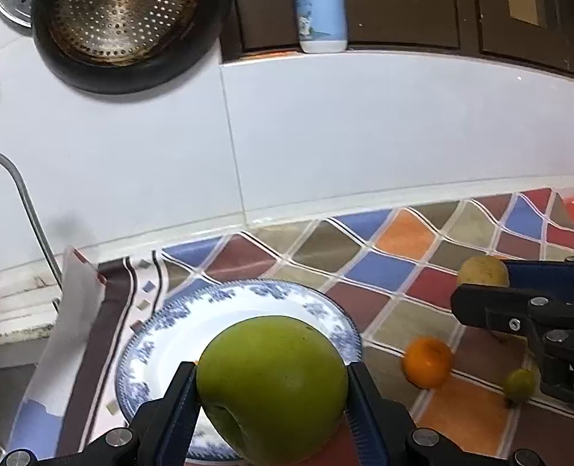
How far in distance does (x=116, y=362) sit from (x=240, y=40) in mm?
411

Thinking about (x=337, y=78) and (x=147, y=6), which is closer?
(x=147, y=6)

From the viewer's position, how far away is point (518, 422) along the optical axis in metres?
0.20

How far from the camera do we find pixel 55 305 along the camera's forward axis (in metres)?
0.31

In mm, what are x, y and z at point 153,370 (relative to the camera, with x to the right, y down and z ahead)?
(-120, 121, 285)

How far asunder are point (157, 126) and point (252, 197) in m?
0.15

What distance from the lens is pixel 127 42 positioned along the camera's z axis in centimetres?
29.9

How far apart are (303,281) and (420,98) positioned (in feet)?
0.94

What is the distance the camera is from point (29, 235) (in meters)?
0.39

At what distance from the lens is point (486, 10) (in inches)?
17.33

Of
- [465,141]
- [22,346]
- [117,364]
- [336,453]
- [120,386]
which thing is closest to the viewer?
[336,453]

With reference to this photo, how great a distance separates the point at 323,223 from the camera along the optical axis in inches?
17.37

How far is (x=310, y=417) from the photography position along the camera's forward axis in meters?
0.09

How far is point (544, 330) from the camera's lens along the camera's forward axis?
93 millimetres

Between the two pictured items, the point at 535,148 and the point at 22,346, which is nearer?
the point at 22,346

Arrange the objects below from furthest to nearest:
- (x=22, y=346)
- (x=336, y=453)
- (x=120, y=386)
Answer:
(x=22, y=346) → (x=120, y=386) → (x=336, y=453)

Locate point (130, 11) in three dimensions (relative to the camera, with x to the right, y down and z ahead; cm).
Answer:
(-15.1, -22.9, 28.2)

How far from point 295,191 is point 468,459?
0.41 m

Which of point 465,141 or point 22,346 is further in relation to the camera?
point 465,141

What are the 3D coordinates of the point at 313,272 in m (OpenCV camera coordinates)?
(0.031, 0.046, 0.417)

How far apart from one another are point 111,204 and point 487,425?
0.46m

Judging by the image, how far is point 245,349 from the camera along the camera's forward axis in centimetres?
9.2

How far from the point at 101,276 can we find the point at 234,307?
0.19 metres
